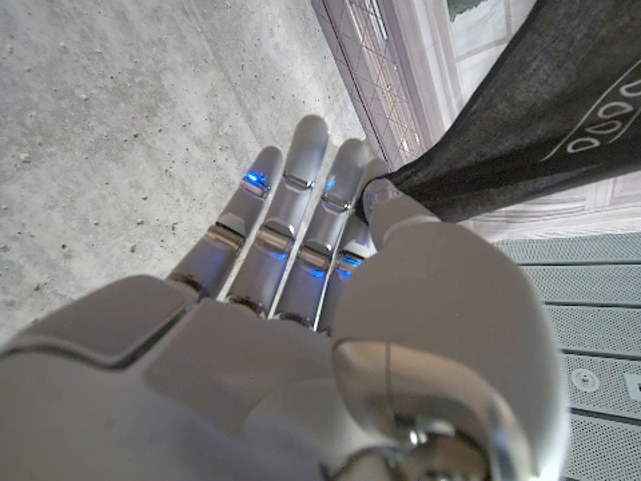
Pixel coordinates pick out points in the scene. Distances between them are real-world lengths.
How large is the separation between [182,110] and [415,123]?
1.500ft

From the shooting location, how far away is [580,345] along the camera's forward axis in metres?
1.080

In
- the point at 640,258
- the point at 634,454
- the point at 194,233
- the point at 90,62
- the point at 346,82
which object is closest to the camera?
the point at 90,62

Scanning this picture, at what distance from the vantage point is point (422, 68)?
56.2 centimetres

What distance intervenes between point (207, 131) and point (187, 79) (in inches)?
2.55

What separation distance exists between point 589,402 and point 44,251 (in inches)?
57.05

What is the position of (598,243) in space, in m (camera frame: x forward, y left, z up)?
(1.278, -1.215, -0.015)

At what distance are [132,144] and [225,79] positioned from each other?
0.194 m

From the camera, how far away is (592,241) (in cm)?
129.7

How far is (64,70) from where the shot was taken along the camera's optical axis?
302mm

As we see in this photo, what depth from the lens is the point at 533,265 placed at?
4.370 ft

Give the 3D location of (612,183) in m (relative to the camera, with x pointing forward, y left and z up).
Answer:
(0.510, -0.505, 0.090)

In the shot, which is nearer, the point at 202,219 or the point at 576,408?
the point at 202,219

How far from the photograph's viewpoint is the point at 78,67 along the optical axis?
0.312 meters

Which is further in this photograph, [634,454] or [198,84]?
[634,454]

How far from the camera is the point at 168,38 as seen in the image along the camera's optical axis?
40.1 centimetres

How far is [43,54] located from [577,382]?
59.51 inches

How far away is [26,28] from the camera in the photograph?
0.280 m

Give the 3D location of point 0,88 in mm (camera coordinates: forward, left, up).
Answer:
(263, 274, 119)

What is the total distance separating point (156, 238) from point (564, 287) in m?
1.502

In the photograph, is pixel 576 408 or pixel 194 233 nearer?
pixel 194 233

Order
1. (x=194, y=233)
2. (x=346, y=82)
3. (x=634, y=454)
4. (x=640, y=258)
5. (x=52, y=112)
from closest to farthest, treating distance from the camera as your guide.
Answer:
(x=52, y=112), (x=194, y=233), (x=346, y=82), (x=634, y=454), (x=640, y=258)

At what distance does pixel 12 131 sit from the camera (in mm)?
267
